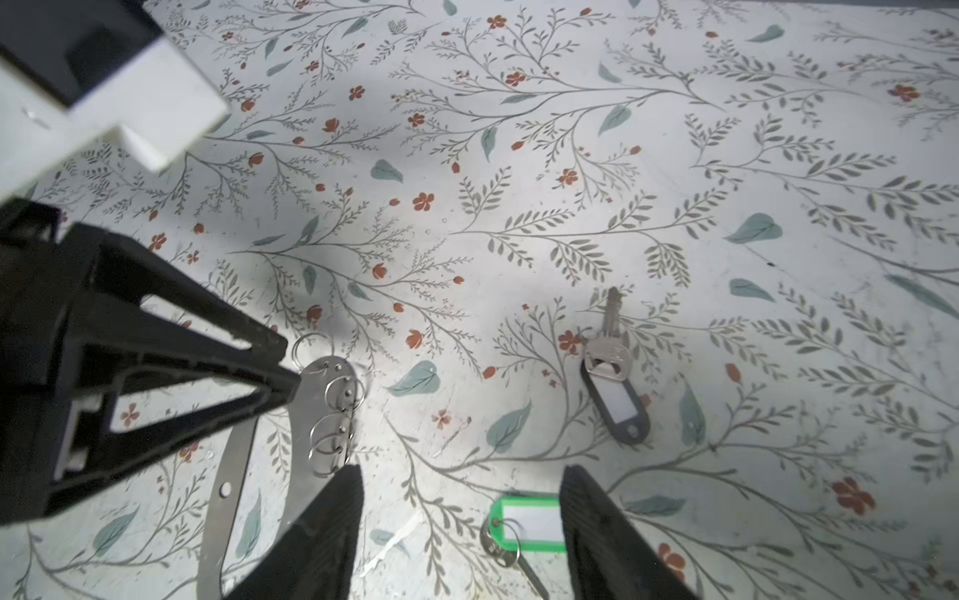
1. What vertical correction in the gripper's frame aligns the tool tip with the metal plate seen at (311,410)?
You'd move 6.9 centimetres down.
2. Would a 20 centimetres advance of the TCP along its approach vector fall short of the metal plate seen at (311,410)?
no
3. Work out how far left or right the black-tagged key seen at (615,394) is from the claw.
8.6 centimetres to the right or so.
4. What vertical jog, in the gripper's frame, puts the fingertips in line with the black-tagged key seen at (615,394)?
Go 4.3 centimetres down.
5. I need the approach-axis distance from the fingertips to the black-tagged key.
That'd be 7.9 centimetres.
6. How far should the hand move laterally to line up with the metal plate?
9.2 centimetres to the left, more or less.
